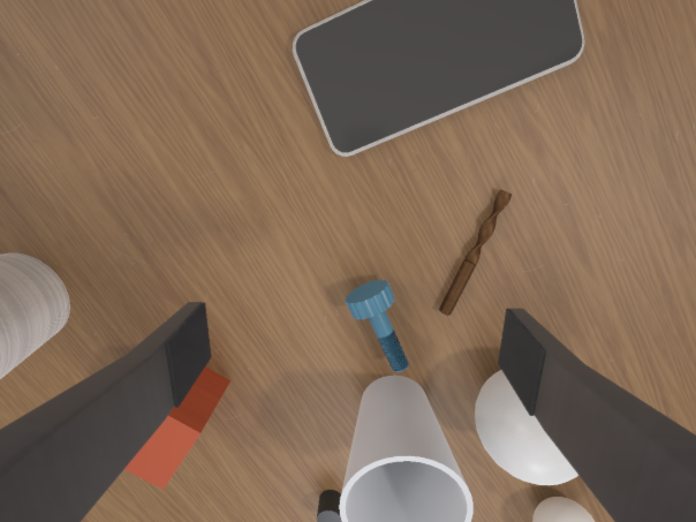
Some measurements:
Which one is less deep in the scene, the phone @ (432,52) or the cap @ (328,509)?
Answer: the phone
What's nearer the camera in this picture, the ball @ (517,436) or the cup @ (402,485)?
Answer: the ball
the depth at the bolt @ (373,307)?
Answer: 220 mm
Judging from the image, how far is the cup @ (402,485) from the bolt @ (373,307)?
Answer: 116 mm
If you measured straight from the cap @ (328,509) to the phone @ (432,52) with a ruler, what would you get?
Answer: 310 mm
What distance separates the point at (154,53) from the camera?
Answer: 212 mm
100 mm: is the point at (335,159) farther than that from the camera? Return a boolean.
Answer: true
